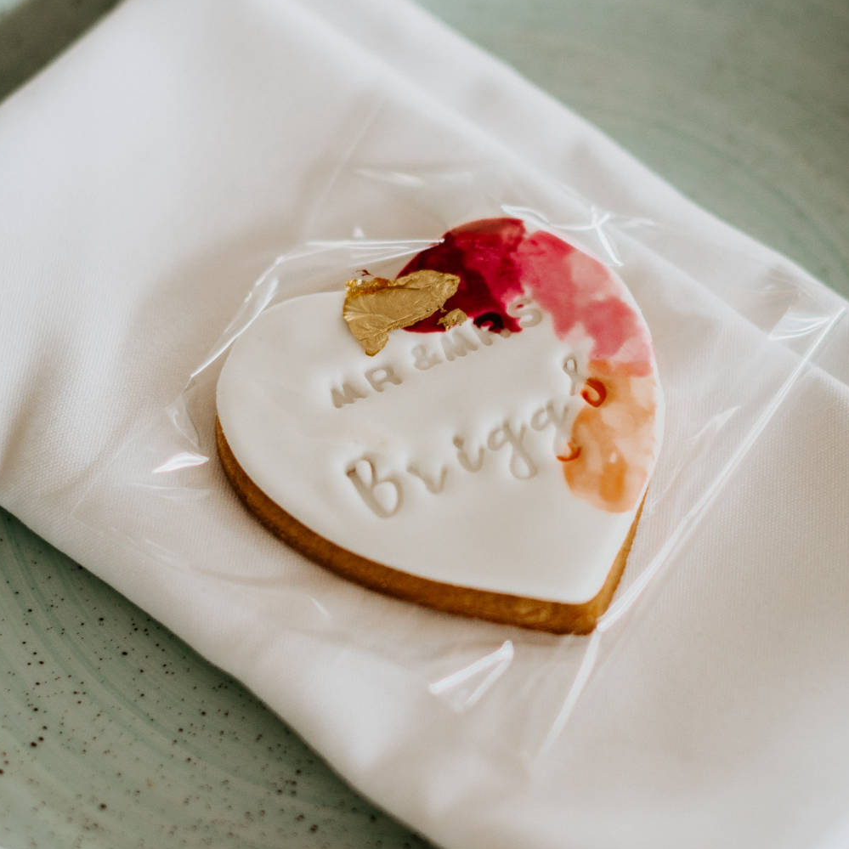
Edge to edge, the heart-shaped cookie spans 7 cm.
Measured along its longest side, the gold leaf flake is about 2 cm.
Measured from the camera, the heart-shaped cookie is 24 cm away.
